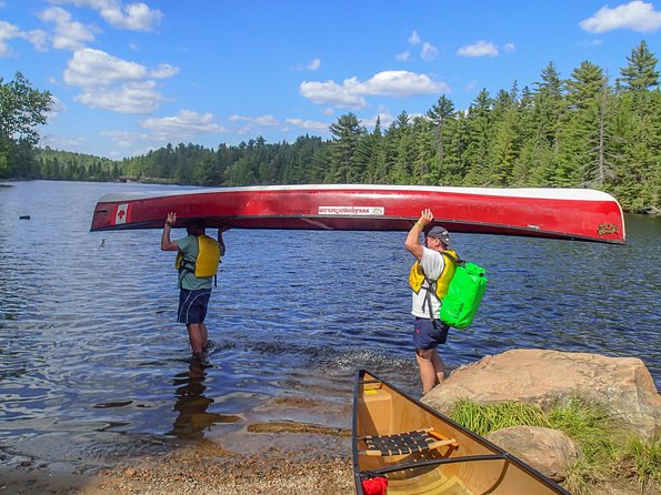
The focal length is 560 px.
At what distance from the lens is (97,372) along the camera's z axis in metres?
8.21

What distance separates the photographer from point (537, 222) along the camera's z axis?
24.4ft

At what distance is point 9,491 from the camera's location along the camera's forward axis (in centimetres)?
472

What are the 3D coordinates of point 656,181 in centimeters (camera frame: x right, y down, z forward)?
(2956, -600, 5188)

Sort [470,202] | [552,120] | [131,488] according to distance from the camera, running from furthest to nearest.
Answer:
[552,120] > [470,202] > [131,488]

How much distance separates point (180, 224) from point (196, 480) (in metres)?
4.88

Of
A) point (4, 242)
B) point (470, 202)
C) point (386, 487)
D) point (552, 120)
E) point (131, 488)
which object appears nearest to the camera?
point (386, 487)

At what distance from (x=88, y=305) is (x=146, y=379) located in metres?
5.46

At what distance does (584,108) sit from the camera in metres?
71.0

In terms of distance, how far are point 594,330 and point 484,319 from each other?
2305 mm

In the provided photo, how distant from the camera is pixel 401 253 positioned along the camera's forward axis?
87.4ft

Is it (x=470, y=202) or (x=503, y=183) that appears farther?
(x=503, y=183)

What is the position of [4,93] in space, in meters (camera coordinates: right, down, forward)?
(-14.85, -7.02, 25.40)

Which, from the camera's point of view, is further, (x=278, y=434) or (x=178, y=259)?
(x=178, y=259)

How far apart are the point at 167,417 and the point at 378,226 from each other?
4.22 m

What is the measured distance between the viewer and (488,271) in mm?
20253

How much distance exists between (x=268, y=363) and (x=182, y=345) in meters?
1.75

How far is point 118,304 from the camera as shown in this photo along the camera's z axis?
12.8 m

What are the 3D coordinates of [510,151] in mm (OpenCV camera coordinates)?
(24147, -12900, 76235)

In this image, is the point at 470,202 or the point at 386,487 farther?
the point at 470,202

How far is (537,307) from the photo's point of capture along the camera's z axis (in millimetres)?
14596

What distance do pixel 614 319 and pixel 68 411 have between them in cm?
1197

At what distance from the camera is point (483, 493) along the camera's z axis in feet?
13.6
